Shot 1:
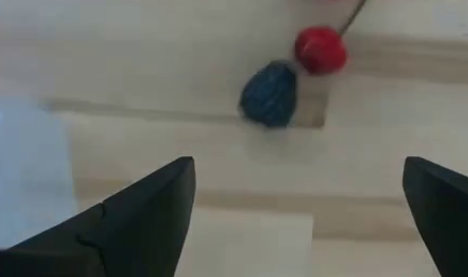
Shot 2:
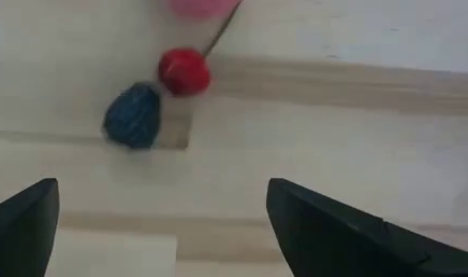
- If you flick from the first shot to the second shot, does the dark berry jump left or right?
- Left.
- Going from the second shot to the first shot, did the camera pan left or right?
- Left.
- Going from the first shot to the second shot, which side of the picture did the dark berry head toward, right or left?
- Left.
